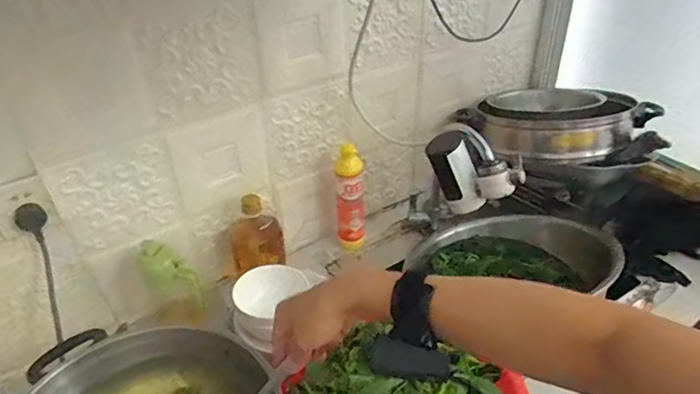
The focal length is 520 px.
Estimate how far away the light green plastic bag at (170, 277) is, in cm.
87.2
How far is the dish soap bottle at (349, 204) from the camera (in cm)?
108.5
